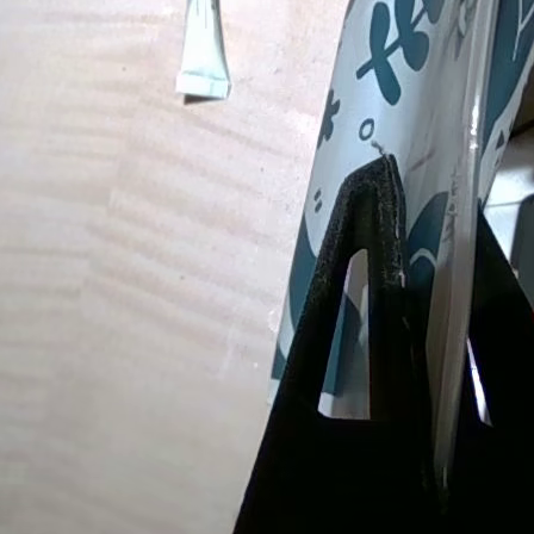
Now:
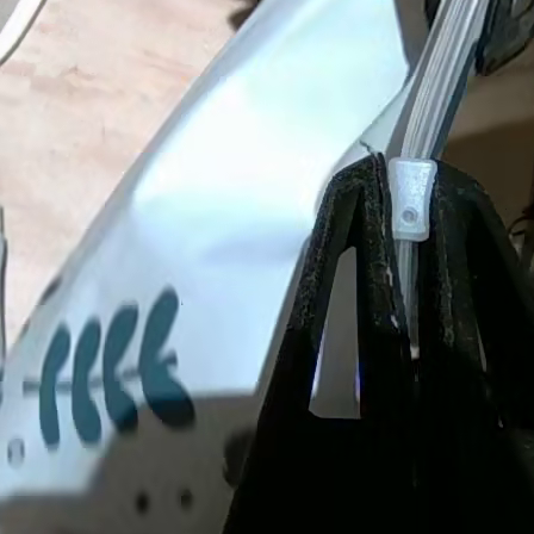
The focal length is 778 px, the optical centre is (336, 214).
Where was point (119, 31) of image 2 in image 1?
out of view
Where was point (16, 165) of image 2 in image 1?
out of view
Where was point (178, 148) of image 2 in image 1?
out of view
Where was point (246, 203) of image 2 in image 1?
out of view
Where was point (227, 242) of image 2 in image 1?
out of view
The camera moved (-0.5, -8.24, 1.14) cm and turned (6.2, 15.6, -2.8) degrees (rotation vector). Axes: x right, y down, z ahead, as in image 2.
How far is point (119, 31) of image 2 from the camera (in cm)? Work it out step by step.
Same point in image 1: out of view, so can't triangulate
Depth ≈ 31.5 cm
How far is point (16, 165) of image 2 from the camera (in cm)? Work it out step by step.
Same point in image 1: out of view, so can't triangulate
Depth ≈ 28.8 cm
